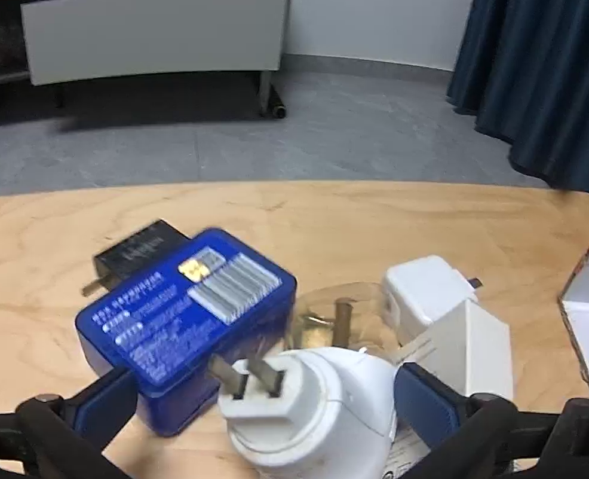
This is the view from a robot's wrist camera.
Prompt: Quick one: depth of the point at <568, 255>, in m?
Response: roughly 0.298 metres

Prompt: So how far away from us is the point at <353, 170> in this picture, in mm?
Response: roughly 1077 millimetres

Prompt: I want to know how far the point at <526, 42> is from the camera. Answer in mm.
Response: roughly 1136 millimetres

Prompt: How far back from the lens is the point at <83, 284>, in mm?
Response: roughly 220 millimetres

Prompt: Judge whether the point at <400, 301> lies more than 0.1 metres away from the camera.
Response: yes

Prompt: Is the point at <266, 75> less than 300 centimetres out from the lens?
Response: yes

